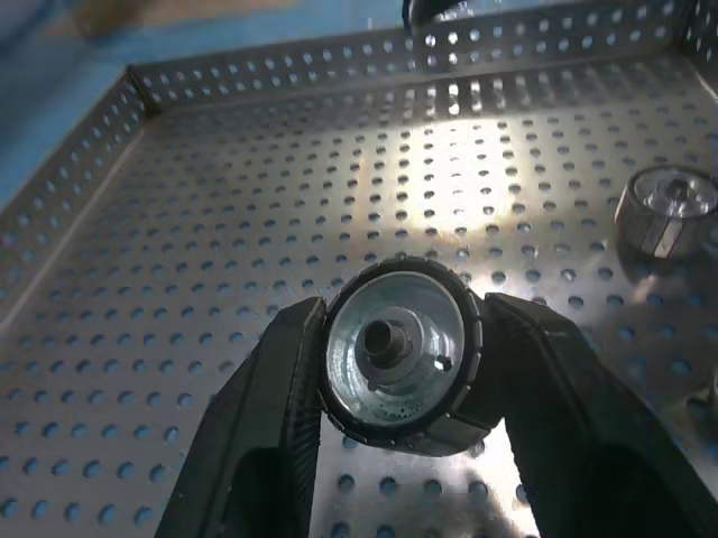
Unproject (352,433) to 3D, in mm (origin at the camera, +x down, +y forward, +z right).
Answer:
(31, 84, -1)

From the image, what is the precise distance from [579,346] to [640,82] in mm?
256

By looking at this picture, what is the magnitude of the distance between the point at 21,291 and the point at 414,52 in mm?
283

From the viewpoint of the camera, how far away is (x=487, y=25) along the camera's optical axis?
0.288 m

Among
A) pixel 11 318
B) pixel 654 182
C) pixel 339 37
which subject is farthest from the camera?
pixel 339 37

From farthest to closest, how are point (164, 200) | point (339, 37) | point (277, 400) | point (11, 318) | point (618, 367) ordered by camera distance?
point (339, 37), point (164, 200), point (11, 318), point (618, 367), point (277, 400)

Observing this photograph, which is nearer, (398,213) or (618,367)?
(618,367)

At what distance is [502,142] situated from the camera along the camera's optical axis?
242 mm

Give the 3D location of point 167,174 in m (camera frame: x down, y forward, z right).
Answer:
(-0.064, 0.279, -0.124)

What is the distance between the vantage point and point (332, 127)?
0.278 meters

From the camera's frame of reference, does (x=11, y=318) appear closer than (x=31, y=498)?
No

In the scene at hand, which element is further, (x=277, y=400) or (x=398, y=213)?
(x=398, y=213)

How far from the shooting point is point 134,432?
17.2 centimetres

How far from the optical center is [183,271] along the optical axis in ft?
0.729

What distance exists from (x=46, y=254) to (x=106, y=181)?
0.218ft

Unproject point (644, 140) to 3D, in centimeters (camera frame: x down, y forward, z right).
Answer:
(-6.8, 22.0, 14.5)

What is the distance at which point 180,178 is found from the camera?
274 millimetres

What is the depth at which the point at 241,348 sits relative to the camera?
187 millimetres

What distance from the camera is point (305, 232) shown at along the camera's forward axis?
224 mm

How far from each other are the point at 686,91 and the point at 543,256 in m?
0.149

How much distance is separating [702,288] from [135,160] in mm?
324

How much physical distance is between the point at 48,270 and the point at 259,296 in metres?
0.135

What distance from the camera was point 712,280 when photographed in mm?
166
